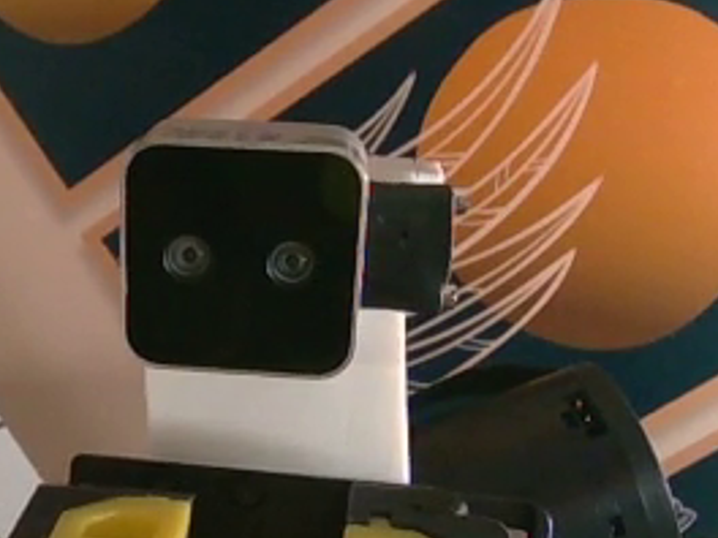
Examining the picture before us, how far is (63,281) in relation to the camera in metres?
0.764

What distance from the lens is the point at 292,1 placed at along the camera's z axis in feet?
2.424

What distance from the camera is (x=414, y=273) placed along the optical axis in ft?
0.639

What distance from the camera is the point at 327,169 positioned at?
0.597ft

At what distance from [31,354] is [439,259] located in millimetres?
631

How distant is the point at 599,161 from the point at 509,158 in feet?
0.190

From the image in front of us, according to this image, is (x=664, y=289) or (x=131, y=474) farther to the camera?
(x=664, y=289)

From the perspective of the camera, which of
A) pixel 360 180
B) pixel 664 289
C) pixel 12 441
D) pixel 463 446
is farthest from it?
pixel 664 289

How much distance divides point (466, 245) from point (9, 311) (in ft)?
1.086

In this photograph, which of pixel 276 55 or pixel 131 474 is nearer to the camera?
pixel 131 474

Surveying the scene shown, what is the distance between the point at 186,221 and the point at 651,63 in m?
0.604

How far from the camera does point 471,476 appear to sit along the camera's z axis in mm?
271

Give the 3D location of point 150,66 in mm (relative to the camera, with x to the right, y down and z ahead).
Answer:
(-146, -142, 748)

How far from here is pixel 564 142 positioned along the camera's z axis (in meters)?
0.743

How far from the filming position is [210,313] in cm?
18.9

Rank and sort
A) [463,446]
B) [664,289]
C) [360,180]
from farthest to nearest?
[664,289], [463,446], [360,180]

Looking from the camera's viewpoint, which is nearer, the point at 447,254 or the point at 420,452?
the point at 447,254

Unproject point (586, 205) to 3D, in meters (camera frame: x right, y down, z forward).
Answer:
(0.148, -0.042, 0.747)

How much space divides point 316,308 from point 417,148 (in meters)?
0.567

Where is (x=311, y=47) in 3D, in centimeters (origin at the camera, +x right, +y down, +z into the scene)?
(-3.4, -15.0, 74.2)

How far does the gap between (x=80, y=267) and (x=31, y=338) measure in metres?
0.065

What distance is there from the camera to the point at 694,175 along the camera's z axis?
743mm

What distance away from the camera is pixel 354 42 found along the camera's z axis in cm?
74.1
